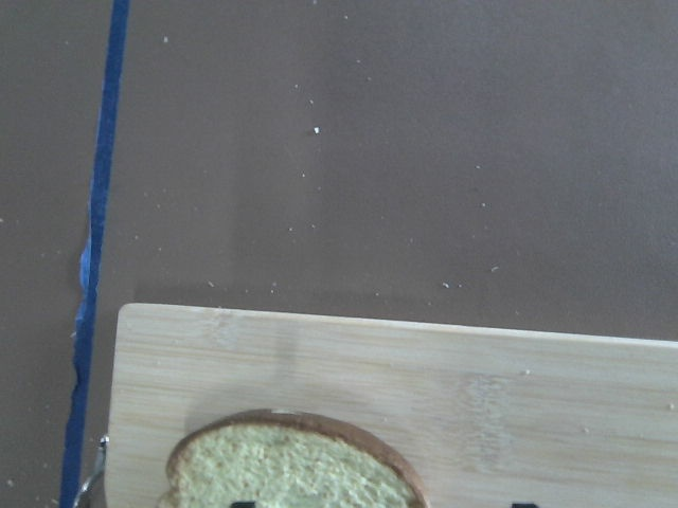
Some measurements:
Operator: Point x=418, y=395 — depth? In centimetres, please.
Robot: About 19.8 centimeters.
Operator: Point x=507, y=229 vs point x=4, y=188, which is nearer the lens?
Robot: Should be point x=507, y=229.
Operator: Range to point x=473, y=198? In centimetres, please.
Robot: Somewhere near 21.5 centimeters.
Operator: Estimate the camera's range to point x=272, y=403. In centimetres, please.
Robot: It's roughly 20.9 centimeters from the lens.
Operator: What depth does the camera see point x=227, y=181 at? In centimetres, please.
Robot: Close to 23.6 centimeters.
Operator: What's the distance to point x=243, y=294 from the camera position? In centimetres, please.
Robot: It's 23.1 centimeters away.
